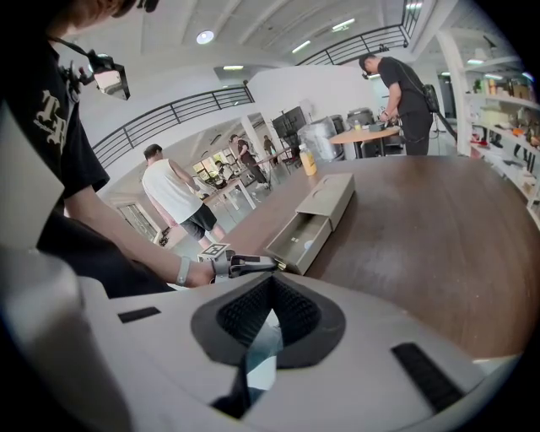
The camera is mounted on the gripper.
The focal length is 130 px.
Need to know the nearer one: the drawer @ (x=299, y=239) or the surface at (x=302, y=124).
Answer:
The drawer @ (x=299, y=239), by the look of it.
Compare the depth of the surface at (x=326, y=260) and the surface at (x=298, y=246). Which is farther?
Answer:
The surface at (x=298, y=246) is the farther one.
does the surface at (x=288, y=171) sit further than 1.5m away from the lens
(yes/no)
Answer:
Yes.
